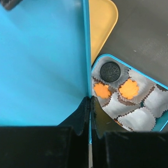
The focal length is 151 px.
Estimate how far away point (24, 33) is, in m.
0.119
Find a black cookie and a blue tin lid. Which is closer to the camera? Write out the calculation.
Black cookie: pixel (111, 71), depth ≈ 33.3 cm
Blue tin lid: pixel (26, 57), depth ≈ 13.3 cm
Depths: 13.3 < 33.3
Answer: blue tin lid
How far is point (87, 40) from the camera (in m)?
0.106
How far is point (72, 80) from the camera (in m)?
0.134
